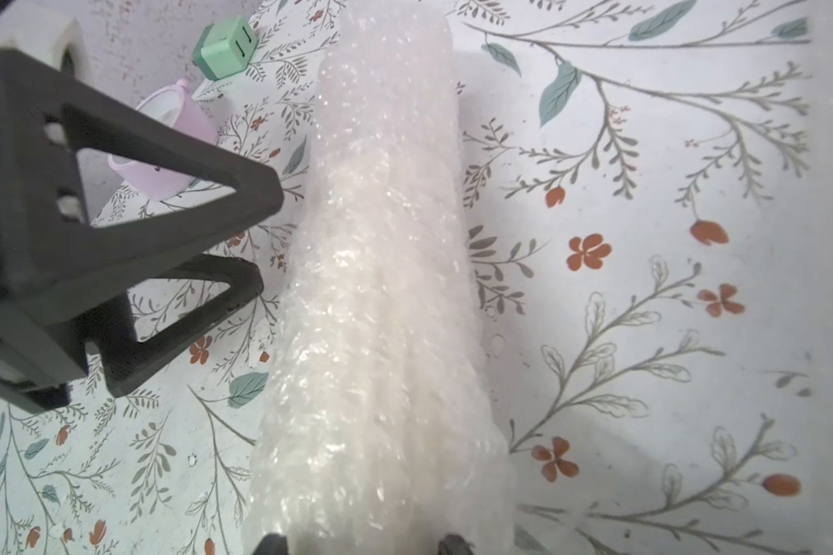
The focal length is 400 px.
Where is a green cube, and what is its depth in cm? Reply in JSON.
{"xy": [227, 45], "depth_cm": 34.7}
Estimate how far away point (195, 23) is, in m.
0.43
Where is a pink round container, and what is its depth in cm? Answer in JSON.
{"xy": [187, 114], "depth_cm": 30.8}
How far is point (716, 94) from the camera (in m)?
0.17
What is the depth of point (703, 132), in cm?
16.3
